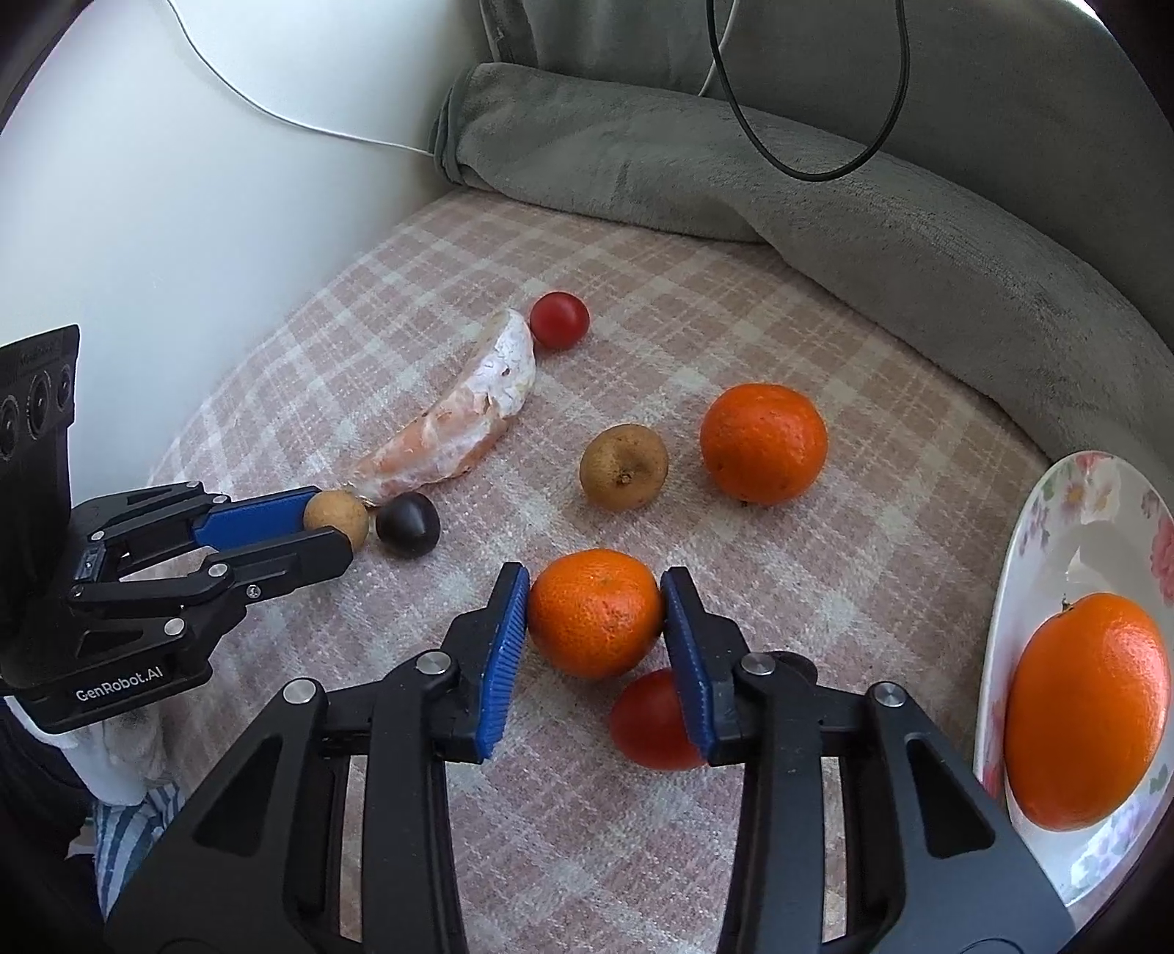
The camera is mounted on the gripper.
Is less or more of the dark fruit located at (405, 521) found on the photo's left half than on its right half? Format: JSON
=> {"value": "more"}
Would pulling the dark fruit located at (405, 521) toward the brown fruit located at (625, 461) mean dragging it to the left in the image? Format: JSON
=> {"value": "no"}
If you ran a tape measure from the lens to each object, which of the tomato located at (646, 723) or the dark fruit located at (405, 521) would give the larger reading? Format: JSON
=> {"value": "the dark fruit"}
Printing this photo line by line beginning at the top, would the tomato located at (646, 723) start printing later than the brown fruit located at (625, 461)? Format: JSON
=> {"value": "yes"}
